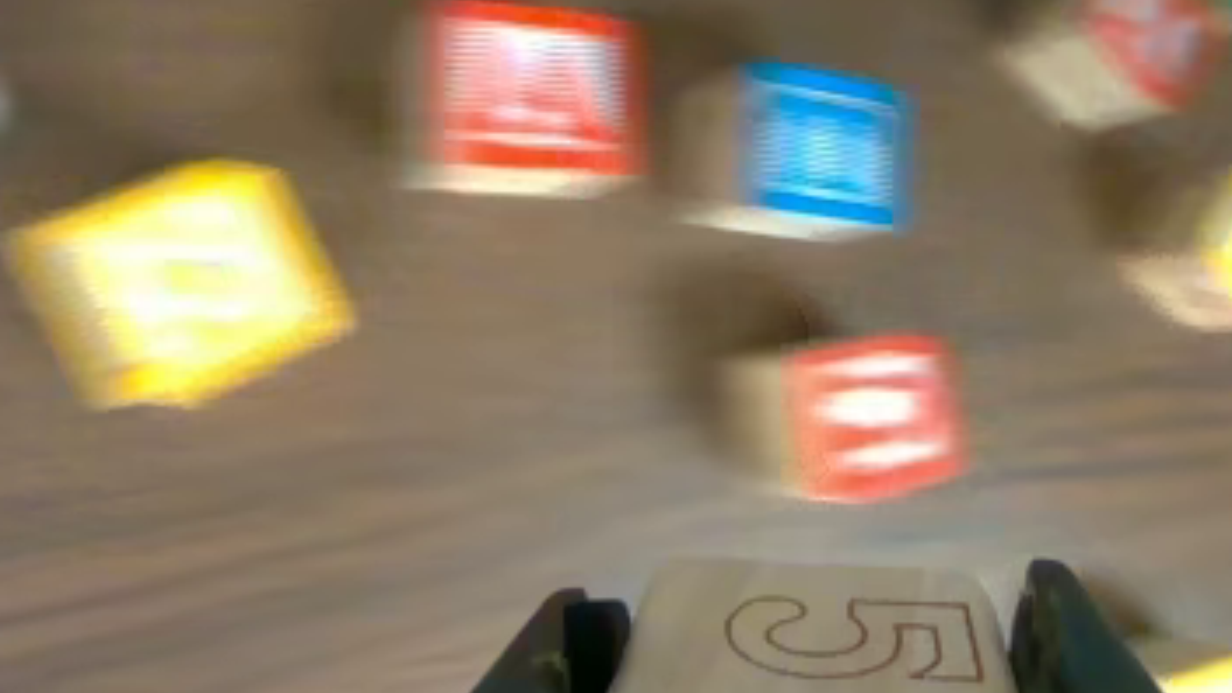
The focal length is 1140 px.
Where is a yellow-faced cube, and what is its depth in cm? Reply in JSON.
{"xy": [176, 281], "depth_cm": 17.7}
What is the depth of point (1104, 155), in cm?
31.0
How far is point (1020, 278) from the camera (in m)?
0.293
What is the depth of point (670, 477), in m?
0.244
